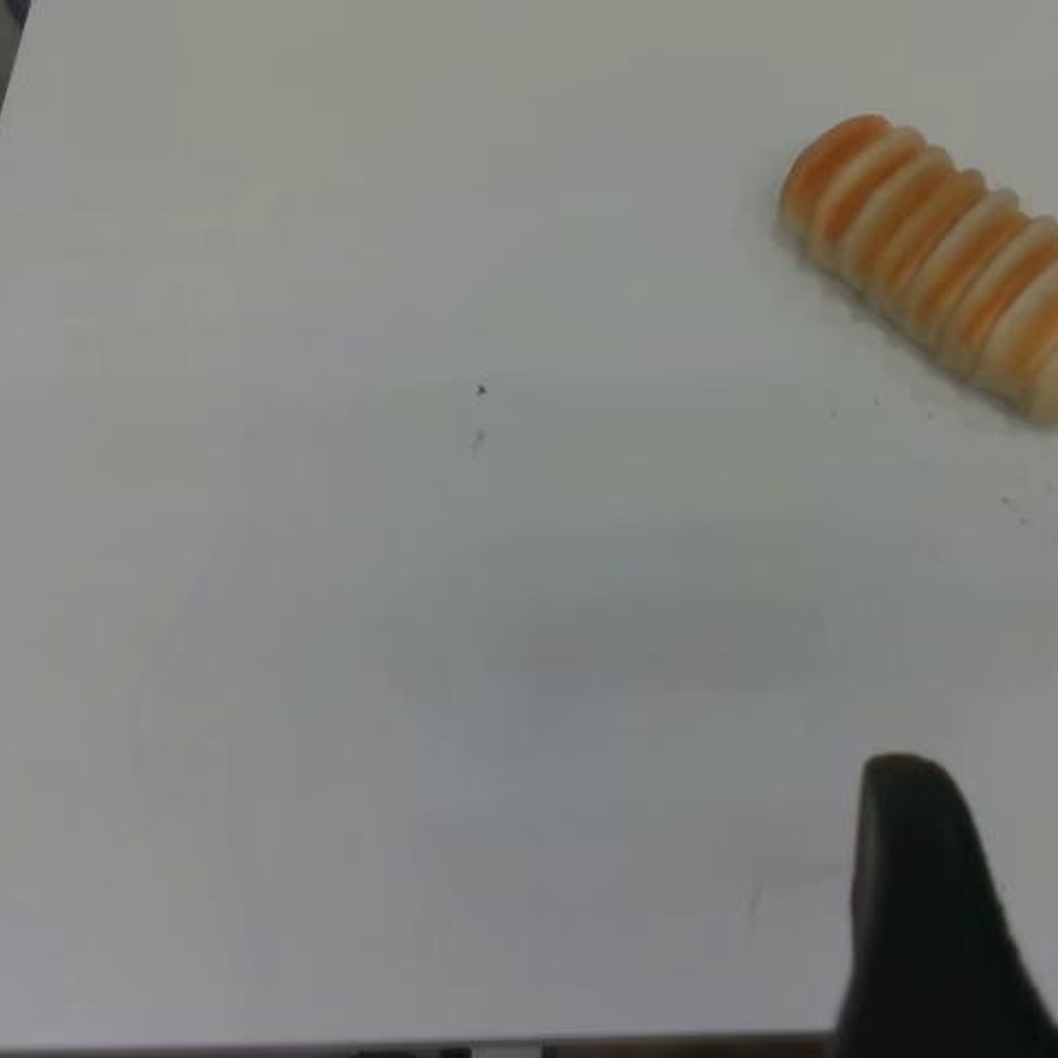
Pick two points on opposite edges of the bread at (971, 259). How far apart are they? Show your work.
True span ~ 5.9 cm
Edges: (917, 342), (1013, 197)
Span in the image = sqrt((1013 - 917)**2 + (342 - 197)**2) = 174 px
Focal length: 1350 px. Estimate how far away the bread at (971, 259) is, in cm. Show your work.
Distance from the camera = focal length * true span / span in the image = 1350 * 5.9 / 174 = 45.8 cm
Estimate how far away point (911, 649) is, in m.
0.43
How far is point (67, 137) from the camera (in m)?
0.57
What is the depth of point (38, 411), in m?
0.49
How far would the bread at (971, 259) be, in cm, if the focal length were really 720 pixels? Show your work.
Distance from the camera = focal length * true span / span in the image = 720 * 5.9 / 174 = 24.4 cm
